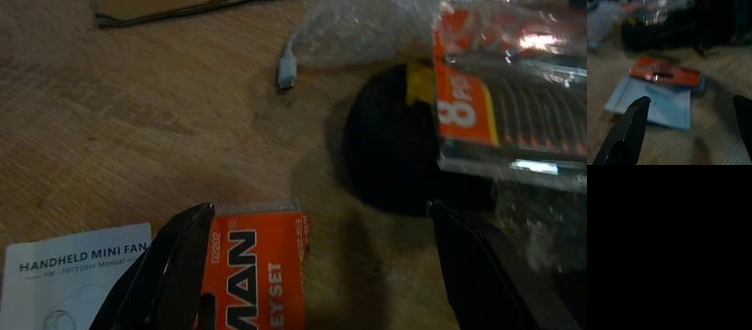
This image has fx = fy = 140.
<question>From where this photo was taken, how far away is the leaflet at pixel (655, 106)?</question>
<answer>Roughly 0.156 m from the viewpoint.</answer>
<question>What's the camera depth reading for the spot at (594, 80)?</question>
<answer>Estimated at 0.183 m.</answer>
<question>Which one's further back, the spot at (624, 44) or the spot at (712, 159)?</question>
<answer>That's the spot at (624, 44).</answer>
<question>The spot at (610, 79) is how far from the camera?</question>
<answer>0.186 m.</answer>
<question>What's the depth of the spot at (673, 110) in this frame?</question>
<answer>Looks like 0.154 m.</answer>
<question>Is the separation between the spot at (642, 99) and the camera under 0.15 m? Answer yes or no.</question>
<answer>Yes</answer>
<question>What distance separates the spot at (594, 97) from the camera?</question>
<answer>Approximately 0.161 m.</answer>
